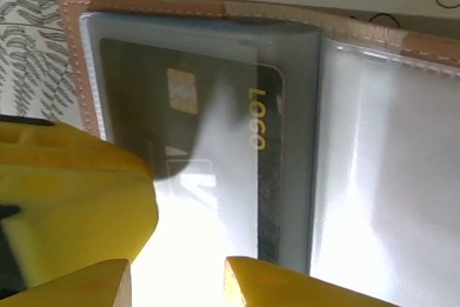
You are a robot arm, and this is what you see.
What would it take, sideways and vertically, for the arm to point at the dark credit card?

Move 0.5 centimeters to the right and 2.2 centimeters up.

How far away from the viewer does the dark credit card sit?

Close to 11.2 centimeters.

